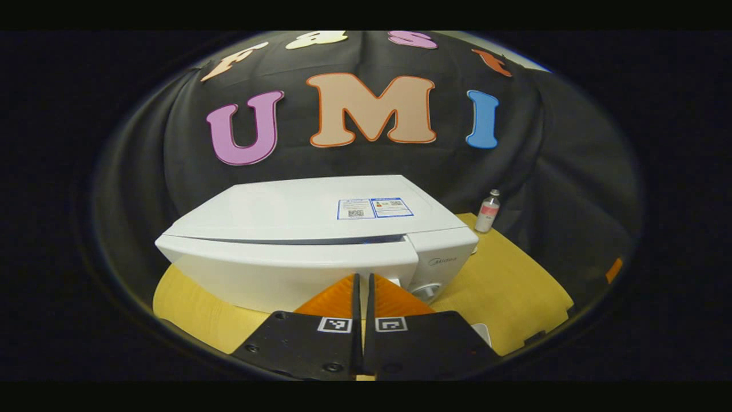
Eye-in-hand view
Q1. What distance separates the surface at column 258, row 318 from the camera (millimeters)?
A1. The surface at column 258, row 318 sits about 236 mm away.

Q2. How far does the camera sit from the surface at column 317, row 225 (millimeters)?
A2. The depth is 179 mm.

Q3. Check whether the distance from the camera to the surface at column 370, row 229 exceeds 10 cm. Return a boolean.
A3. True

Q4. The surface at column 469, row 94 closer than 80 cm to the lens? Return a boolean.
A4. True

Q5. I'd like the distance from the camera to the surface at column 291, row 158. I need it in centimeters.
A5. About 48.4 cm from the camera.

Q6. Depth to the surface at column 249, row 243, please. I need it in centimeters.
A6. Its depth is about 14.9 cm.

